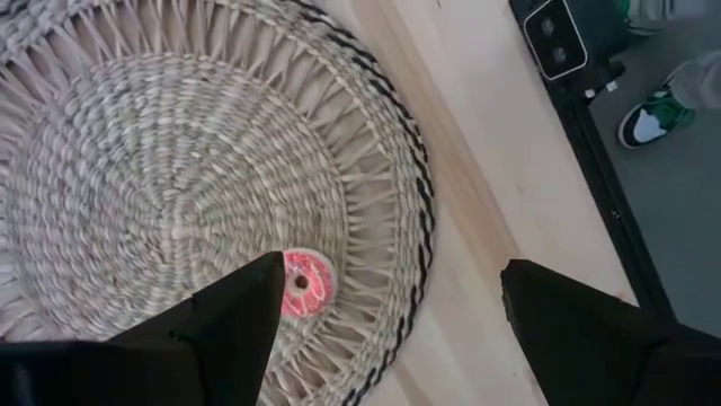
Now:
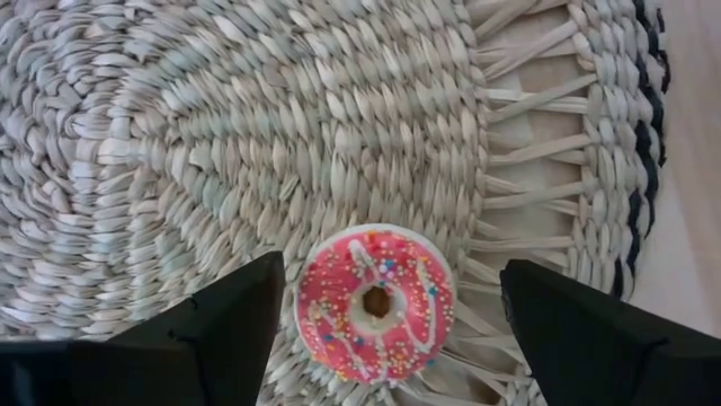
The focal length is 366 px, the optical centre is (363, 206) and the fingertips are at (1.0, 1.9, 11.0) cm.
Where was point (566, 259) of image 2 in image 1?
[393, 249]
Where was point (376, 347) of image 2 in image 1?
[301, 301]
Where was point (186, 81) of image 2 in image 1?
[204, 196]
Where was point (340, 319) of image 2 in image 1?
[284, 291]
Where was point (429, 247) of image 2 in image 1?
[318, 255]
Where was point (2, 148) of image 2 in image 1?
[129, 239]
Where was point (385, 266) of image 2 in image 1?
[297, 267]
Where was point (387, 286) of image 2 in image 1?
[303, 275]
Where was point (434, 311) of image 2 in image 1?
[322, 283]
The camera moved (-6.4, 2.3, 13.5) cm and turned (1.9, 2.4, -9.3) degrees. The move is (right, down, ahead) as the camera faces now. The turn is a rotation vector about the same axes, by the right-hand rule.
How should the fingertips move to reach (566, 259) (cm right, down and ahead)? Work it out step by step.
Match in image 1: (393, 249)
Lens distortion: small
With the camera's turn undone = (393, 249) rotated by (-1.9, -2.4, 9.3) degrees = (369, 264)
Disparity in x = 369 − 566 = -197 px
Pixels from centre = 369 − 363 = 6 px
Depth = (focal length × move right − pixels from centre × move ahead) / disparity = (366 × (-6.4) − 6 × 13.5) / (-197) = (-2342.4 − 81) / (-197) = -2423.4 / (-197) = 12.3 cm
Right of the camera = (x − centre x) × depth / focal length = (566 − 363) × 12.3 / 366 = 6.8 cm
Down from the camera = (y − centre y) × depth / focal length = (259 − 206) × 12.3 / 366 = 1.8 cm
Offset = (right, down, depth) − fingertips = (6.8, 1.8, 12.3) − (1.0, 1.9, 11.0) = (5.8, -0.1, 1.3) cm
Between the fingers? no
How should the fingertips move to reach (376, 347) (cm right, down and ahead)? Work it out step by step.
Match in image 1: (301, 301)
Lens distortion: small
With the camera's turn undone = (301, 301) rotated by (-1.9, -2.4, 9.3) degrees = (269, 302)
Disparity in x = 269 − 376 = -107 px
Pixels from centre = 269 − 363 = -94 px
Depth = (focal length × move right − pixels from centre × move ahead) / disparity = (366 × (-6.4) − (-94) × 13.5) / (-107) = (-2342.4 − (-1269)) / (-107) = -1073.4 / (-107) = 10.0 cm
Right of the camera = (x − centre x) × depth / focal length = (376 − 363) × 10.0 / 366 = 0.4 cm
Down from the camera = (y − centre y) × depth / focal length = (347 − 206) × 10.0 / 366 = 3.9 cm
Offset = (right, down, depth) − fingertips = (0.4, 3.9, 10.0) − (1.0, 1.9, 11.0) = (-0.6, 2.0, -1.0) cm
Between the fingers? maybe
